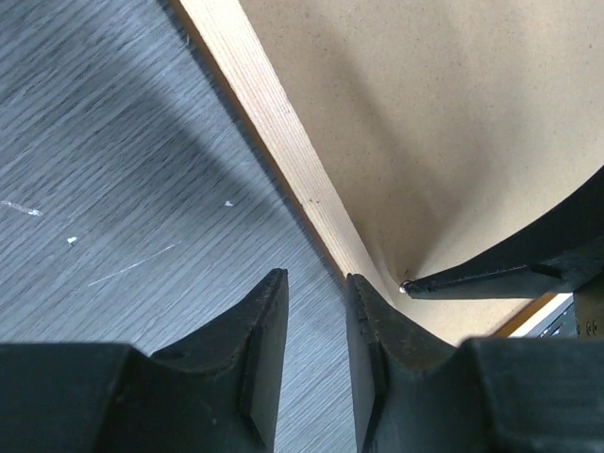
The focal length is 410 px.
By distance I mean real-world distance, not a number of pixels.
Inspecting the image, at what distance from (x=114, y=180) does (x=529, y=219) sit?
0.225 m

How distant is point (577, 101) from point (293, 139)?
174mm

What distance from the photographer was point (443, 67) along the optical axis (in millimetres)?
167

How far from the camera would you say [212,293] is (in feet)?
0.582

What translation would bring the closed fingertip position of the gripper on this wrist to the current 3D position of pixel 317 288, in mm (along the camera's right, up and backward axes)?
(3, -12, -53)

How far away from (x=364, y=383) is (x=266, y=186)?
101 mm

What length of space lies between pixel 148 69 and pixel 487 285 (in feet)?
0.509

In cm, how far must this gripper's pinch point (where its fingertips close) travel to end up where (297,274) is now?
4.4

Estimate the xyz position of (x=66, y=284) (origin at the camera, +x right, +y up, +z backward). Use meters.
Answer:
(-0.084, -0.021, -0.149)

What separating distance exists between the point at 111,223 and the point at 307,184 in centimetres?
7.1

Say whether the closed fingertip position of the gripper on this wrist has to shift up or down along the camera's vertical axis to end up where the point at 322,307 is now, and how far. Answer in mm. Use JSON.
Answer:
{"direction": "down", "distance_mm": 23}

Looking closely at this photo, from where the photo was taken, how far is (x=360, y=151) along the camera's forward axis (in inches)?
6.60

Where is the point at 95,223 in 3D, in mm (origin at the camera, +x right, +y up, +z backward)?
(-71, 1, -144)

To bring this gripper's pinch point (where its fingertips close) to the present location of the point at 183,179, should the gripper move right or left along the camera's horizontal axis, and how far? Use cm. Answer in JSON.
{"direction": "left", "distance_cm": 4.8}

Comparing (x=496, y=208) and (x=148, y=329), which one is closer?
(x=148, y=329)

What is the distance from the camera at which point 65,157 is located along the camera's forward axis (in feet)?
0.432

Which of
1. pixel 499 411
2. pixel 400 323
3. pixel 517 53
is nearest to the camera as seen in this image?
pixel 499 411

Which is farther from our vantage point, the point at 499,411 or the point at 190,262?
the point at 190,262

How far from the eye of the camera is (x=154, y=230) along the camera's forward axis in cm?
15.4

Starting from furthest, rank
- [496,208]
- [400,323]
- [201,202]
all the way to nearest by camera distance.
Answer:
[496,208] → [201,202] → [400,323]

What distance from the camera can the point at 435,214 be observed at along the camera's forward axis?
20.3 centimetres

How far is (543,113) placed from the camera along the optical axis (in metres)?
0.206

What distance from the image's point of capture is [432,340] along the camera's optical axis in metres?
0.082

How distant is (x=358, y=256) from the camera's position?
178 mm

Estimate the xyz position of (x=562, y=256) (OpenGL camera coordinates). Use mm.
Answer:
(90, -10, -136)

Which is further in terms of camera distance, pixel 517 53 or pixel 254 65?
pixel 517 53
